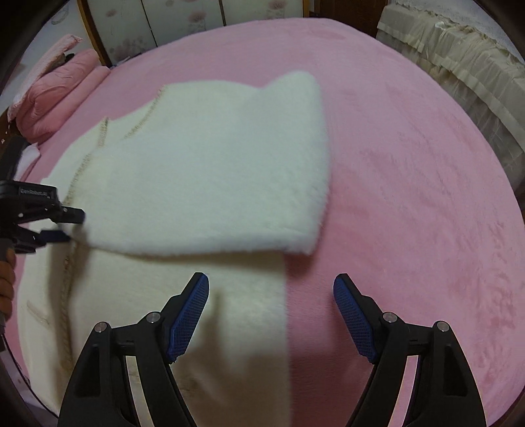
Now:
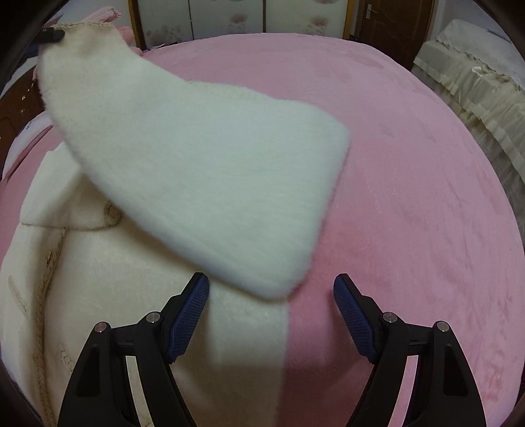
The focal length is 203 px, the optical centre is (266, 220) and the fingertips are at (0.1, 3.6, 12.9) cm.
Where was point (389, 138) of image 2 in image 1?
[364, 111]
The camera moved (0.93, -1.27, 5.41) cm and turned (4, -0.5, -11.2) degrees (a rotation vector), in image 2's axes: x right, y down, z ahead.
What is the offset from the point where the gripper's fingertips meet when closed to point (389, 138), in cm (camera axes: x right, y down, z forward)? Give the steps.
In image 1: (364, 111)
Lens distortion: too large to triangulate
Estimated depth: about 17.5 cm
Right of the camera: about 13.4 cm
Down from the camera: about -8.8 cm
From the fingertips = (right, down, depth) - fingertips = (13.4, -8.8, 17.5) - (0.1, 3.6, 12.9) = (13.3, -12.4, 4.6) cm
Would the fingertips close on that exact spot? no
